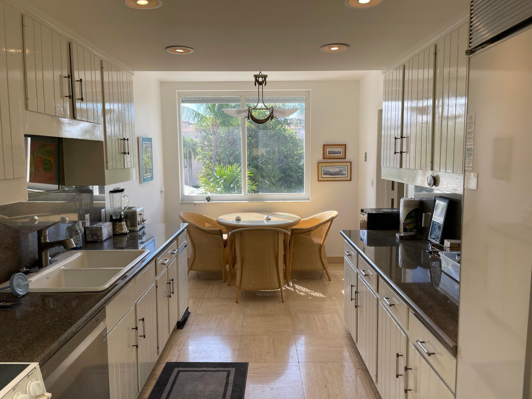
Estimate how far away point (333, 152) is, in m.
5.502
